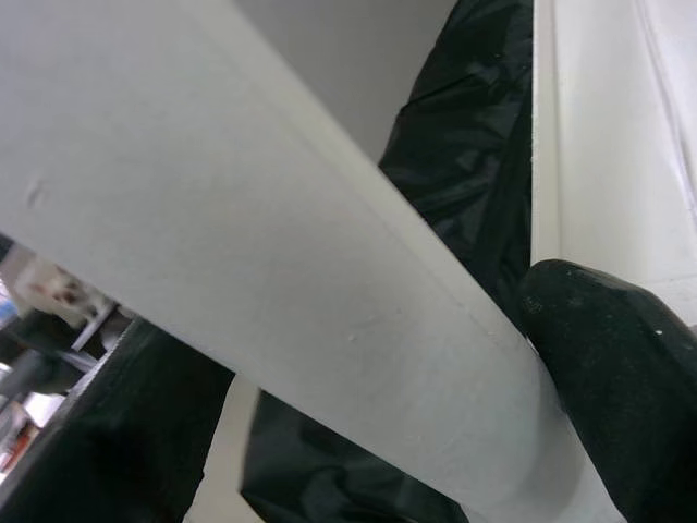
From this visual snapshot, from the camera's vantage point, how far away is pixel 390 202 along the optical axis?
0.062 metres

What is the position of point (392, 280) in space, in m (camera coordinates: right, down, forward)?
(0.005, 0.003, 0.061)

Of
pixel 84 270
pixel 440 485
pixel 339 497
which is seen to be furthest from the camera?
pixel 339 497

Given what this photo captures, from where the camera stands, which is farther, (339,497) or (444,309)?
(339,497)

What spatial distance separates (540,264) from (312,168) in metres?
0.058

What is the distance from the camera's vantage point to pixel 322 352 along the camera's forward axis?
0.201 ft

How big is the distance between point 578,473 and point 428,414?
40mm

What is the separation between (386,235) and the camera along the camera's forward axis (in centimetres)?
6.0

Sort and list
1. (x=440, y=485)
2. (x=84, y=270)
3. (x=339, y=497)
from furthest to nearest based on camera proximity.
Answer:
(x=339, y=497) > (x=440, y=485) > (x=84, y=270)

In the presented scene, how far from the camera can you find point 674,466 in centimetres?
5.6

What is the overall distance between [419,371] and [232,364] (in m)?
0.027

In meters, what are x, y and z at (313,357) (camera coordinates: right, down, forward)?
(-0.006, 0.013, 0.061)

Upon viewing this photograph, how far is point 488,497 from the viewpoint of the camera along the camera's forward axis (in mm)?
81

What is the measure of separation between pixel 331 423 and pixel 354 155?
40mm

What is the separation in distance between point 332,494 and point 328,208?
0.229 m

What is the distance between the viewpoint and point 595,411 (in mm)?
69

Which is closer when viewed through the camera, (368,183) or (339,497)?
(368,183)

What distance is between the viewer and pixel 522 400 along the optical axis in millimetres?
77

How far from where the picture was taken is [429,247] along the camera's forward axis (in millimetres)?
66

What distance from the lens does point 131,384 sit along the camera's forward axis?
0.185 feet

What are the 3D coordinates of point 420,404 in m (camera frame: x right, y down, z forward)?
(0.011, 0.022, 0.069)

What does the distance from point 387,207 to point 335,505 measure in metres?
0.226
